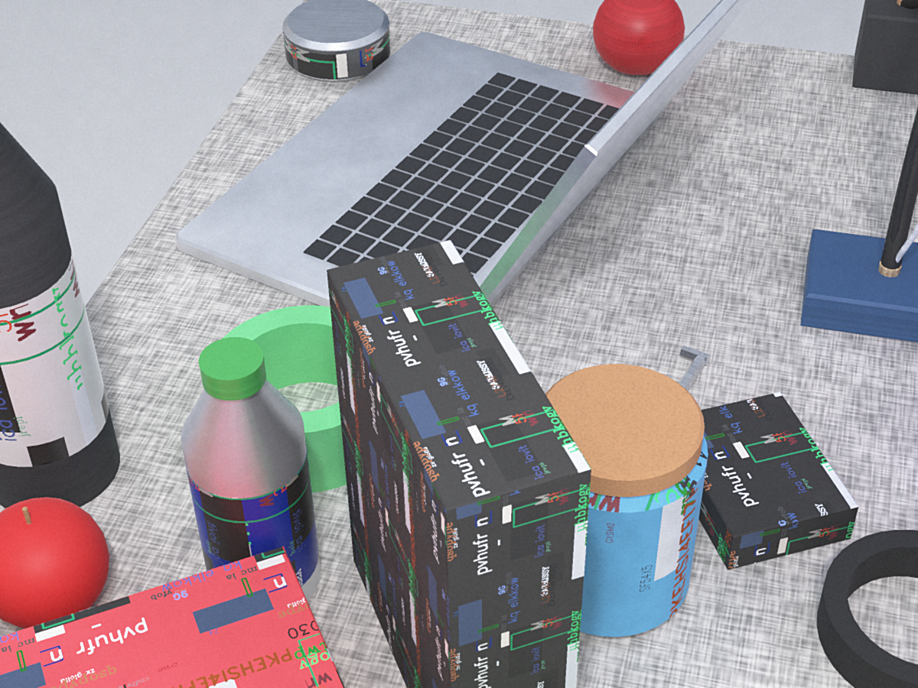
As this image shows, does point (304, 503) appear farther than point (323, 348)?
No

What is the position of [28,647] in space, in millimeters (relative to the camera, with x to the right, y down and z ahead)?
(-199, 140, 672)

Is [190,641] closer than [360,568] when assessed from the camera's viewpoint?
Yes

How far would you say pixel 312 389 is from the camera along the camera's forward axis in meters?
0.886

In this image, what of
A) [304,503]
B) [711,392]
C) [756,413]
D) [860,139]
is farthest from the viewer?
[860,139]

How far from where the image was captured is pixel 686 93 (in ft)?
3.720

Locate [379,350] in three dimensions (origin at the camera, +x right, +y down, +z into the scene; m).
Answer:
(-0.033, 0.003, 0.608)

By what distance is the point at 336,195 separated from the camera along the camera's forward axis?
40.05 inches

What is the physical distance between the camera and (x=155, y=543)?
31.31 inches

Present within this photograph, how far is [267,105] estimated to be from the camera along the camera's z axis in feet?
3.703

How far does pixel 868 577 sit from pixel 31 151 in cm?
200.0

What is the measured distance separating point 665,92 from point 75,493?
1.429 ft

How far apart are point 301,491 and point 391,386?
0.145 m

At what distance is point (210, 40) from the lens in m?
2.746

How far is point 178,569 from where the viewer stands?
78.2 centimetres

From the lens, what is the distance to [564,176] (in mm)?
769

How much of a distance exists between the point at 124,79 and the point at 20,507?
6.654 ft
